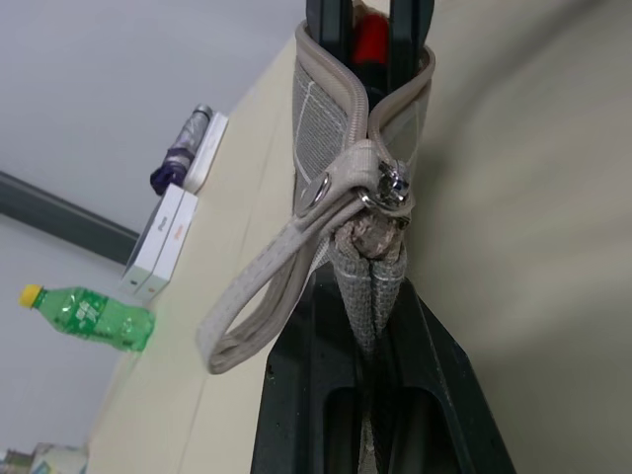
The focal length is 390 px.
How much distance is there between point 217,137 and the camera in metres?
0.72

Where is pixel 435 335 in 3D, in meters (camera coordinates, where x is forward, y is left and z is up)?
(0.066, -0.020, -0.016)

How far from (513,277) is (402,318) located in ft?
0.23

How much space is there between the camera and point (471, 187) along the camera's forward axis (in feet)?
0.51

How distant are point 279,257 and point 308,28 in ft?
0.33

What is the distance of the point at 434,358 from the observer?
0.205ft

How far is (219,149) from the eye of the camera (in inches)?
27.40

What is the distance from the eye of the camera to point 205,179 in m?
0.66

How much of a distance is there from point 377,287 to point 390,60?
0.10m

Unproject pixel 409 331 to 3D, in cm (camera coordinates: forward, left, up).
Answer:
(6.6, -1.5, -1.5)

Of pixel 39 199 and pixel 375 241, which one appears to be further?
pixel 39 199

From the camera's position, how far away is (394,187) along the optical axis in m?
0.07

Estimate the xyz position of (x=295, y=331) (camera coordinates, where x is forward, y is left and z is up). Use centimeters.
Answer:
(6.8, 0.4, -1.6)

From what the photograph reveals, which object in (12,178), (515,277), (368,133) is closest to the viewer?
(368,133)

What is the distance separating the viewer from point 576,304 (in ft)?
0.34

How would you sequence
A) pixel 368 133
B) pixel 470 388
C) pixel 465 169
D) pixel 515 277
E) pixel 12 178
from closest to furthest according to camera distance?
pixel 470 388 → pixel 368 133 → pixel 515 277 → pixel 465 169 → pixel 12 178

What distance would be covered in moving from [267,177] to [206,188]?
0.844 ft

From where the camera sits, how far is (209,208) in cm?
54.5

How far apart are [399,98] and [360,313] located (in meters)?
0.07

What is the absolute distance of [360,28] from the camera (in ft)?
0.45

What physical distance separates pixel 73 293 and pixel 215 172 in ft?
0.90

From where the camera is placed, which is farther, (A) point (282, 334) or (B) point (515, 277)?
(B) point (515, 277)

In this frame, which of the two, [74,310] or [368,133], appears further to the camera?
[74,310]
